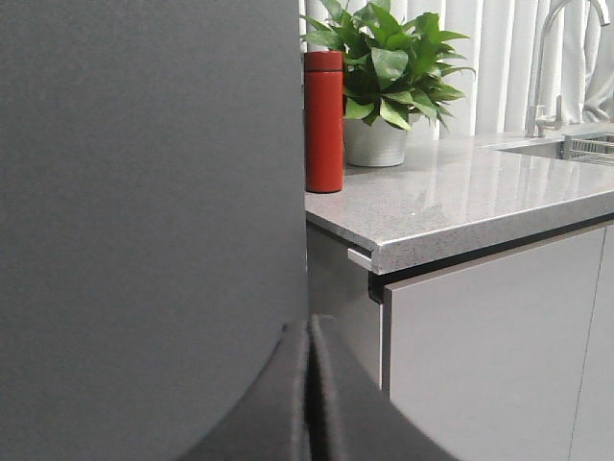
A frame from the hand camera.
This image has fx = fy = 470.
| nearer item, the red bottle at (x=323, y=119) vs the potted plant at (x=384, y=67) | red bottle |
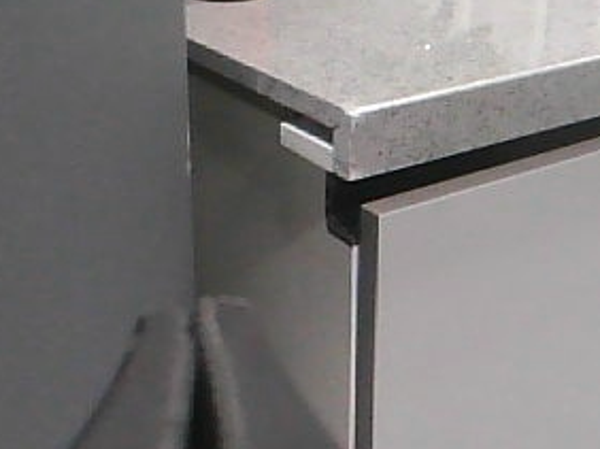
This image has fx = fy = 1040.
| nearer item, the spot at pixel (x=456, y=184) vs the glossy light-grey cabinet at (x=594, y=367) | spot at pixel (x=456, y=184) |
